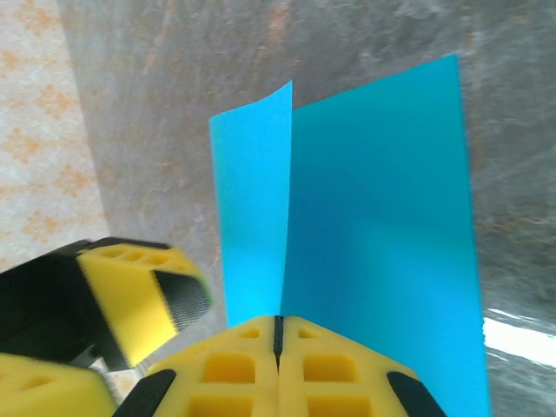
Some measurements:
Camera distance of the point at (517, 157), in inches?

3.3 in

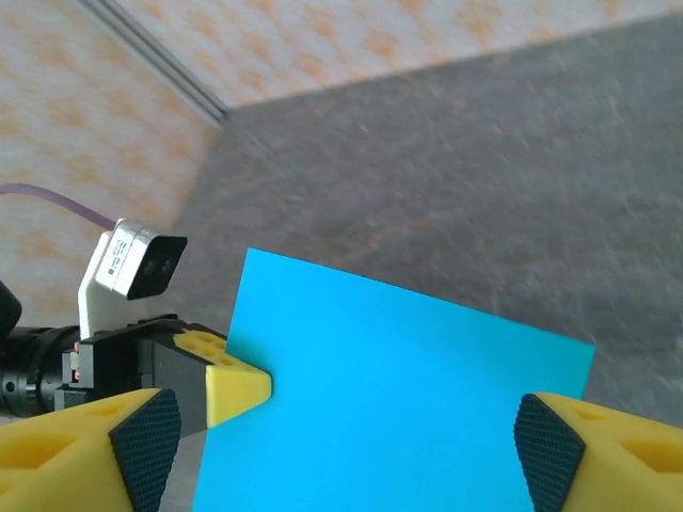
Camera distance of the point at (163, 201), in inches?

32.7 in

